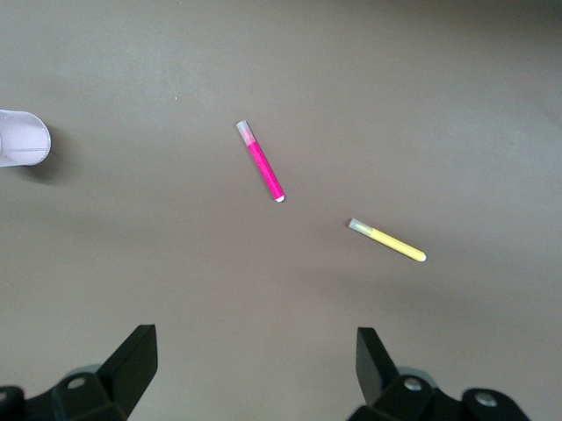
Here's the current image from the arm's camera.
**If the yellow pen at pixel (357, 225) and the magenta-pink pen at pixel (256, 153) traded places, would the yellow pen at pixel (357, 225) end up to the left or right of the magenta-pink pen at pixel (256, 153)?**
left

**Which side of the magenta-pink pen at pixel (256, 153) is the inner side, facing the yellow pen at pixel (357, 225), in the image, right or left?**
right

